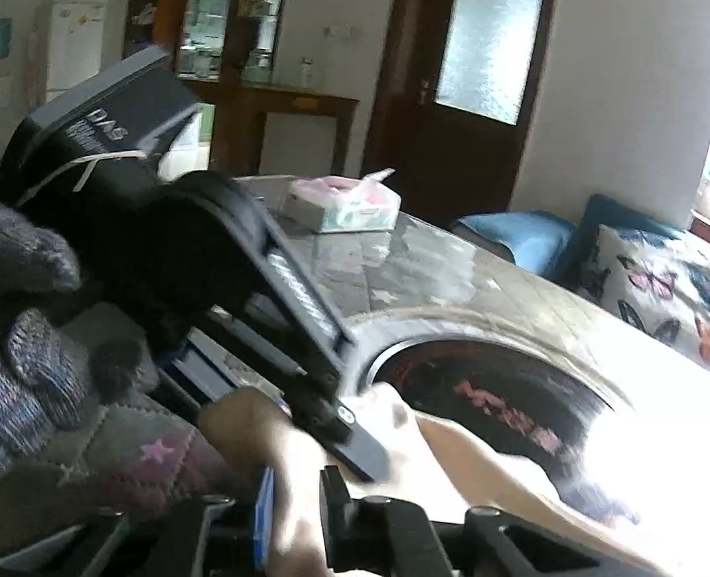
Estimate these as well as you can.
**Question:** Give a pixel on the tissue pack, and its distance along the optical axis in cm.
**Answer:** [343, 207], 60.6 centimetres

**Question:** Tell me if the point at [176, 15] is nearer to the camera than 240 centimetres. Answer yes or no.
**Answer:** no

